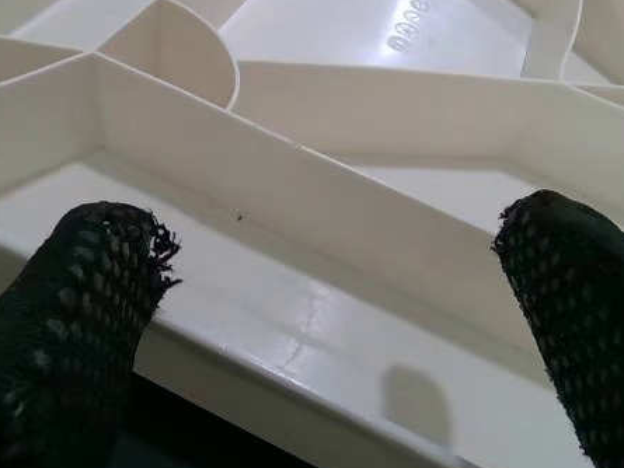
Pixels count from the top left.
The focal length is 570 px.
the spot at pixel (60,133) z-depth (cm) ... 14.5
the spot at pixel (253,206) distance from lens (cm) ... 15.7
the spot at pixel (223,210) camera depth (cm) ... 16.0
